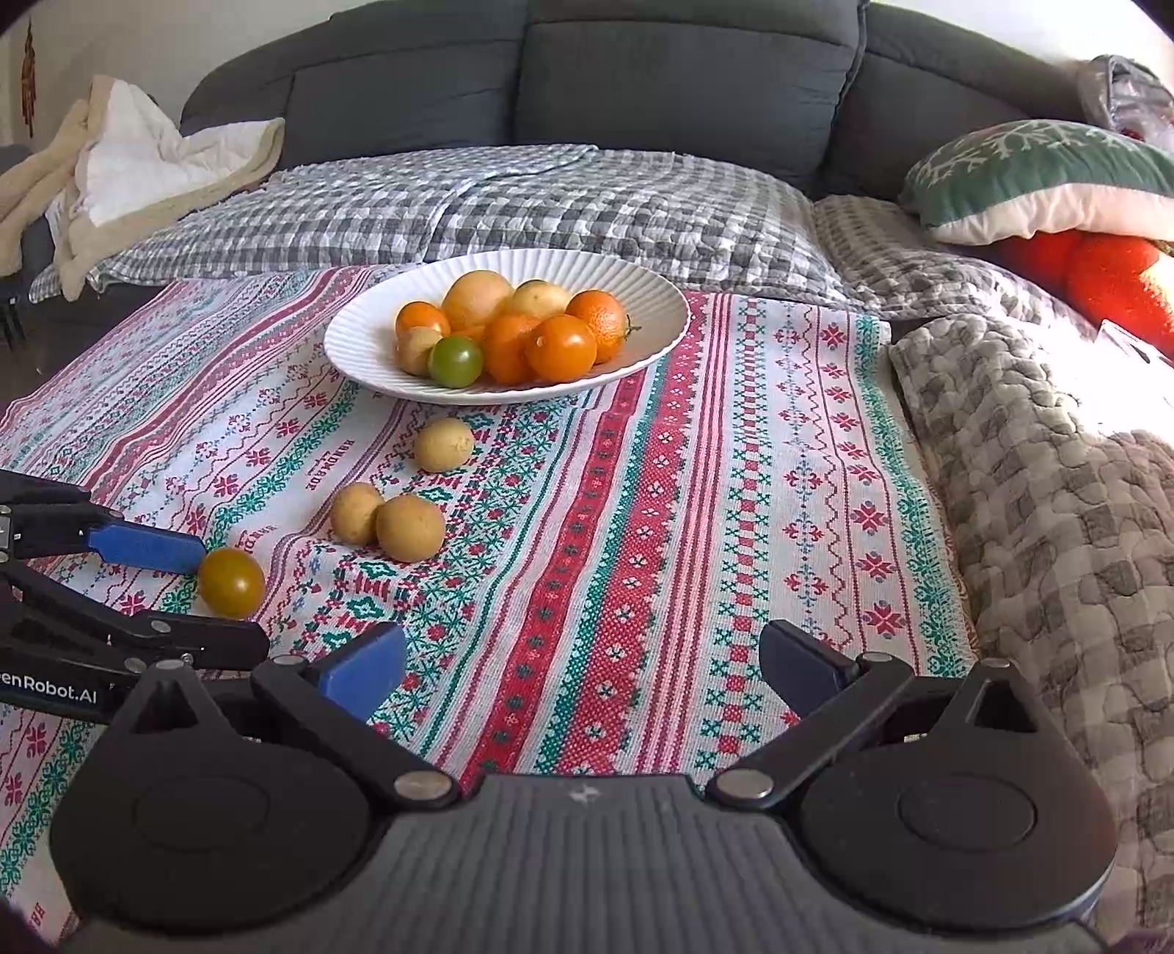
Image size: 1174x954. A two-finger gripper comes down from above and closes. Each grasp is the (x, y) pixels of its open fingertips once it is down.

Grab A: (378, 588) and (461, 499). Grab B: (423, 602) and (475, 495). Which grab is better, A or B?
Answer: A

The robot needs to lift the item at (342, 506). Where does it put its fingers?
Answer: [[307, 560], [469, 500]]

